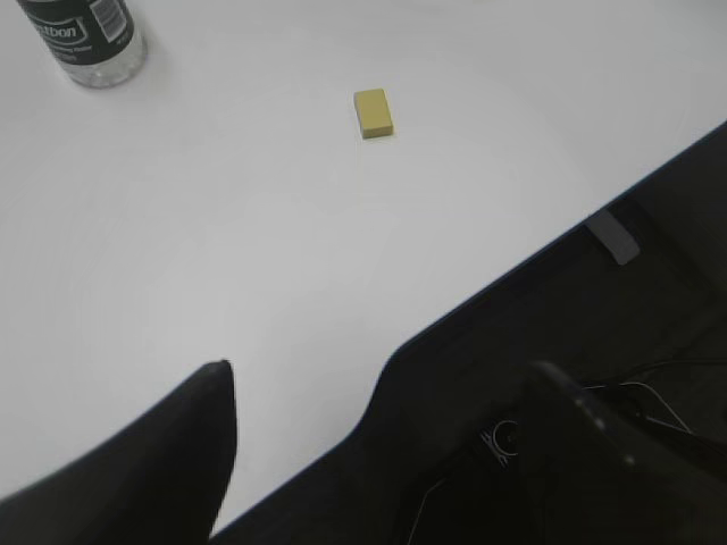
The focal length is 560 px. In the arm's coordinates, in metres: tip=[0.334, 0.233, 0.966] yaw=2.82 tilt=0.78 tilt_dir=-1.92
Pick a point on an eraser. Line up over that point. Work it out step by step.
Eraser: pixel (375, 115)
Spot straight below the gripper: (352, 484)
Offset right in the image ≈ 0.008 m
Offset up in the image ≈ 0.219 m
Image right, in the arm's axes = (cos(yaw), sin(yaw)) = (cos(2.82), sin(2.82)) = (-0.949, 0.316)
Image up, in the arm's axes = (-sin(yaw), cos(yaw)) = (-0.316, -0.949)
Move = offset right × image right + offset up × image up = 0.008 × (-0.949, 0.316) + 0.219 × (-0.316, -0.949) = (-0.077, -0.205) m
New position = tip + move = (0.334, 0.233) + (-0.077, -0.205) = (0.257, 0.028) m
Distance to move = √((-0.077)² + (-0.205)²) = 0.219 m
Lined up before moving (within 0.02 m)? 0.219 ≥ 0.02, so no
